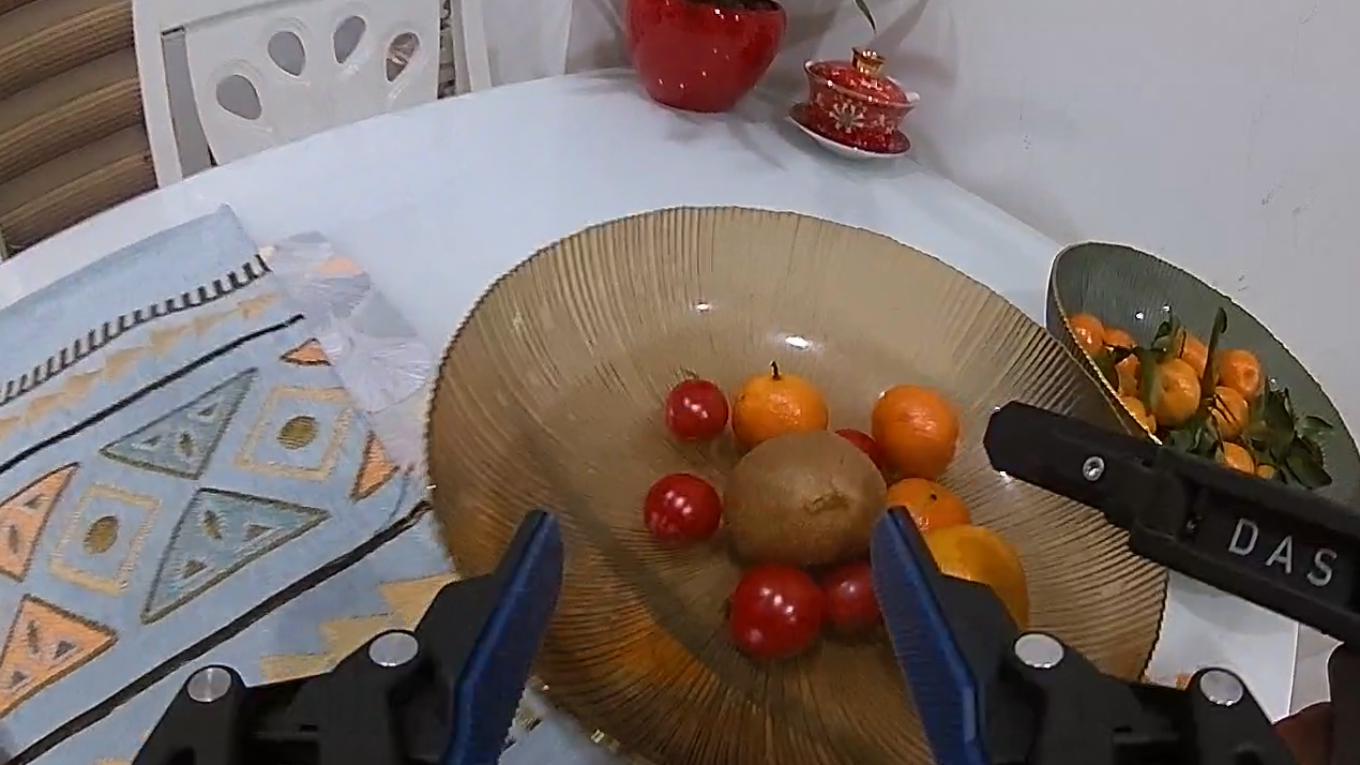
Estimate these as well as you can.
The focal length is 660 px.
Lit by the same flash from equal distance, which of the brown fuzzy kiwi at <804, 498> or the red plant pot at <705, 45> would block less of the light?
The brown fuzzy kiwi
If a list named the red plant pot at <705, 45> as the compact one and the brown fuzzy kiwi at <804, 498> as the bulky one, would the list contain an error?
Yes
